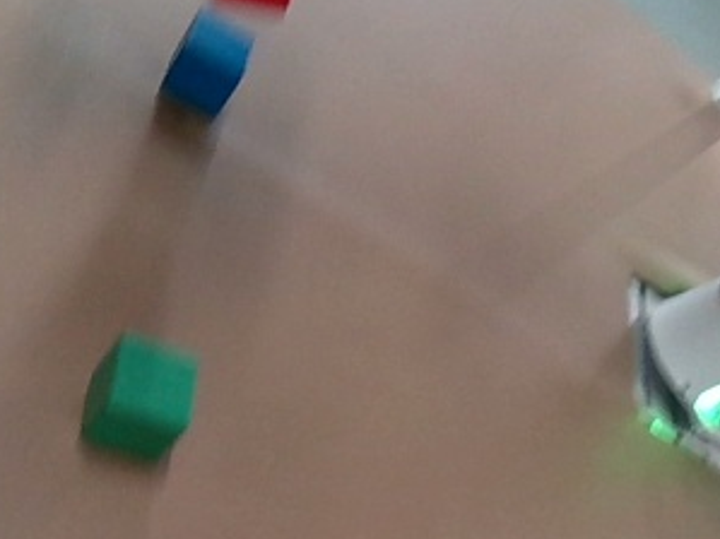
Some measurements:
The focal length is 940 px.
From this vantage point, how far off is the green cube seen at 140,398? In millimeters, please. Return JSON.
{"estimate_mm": 518}

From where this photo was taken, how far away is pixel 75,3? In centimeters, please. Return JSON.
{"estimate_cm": 75.8}

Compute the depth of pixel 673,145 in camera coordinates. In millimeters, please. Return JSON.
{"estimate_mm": 1306}

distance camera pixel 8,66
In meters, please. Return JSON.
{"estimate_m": 0.676}

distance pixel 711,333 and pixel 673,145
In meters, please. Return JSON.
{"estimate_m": 0.453}

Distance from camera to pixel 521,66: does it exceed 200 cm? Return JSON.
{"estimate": false}

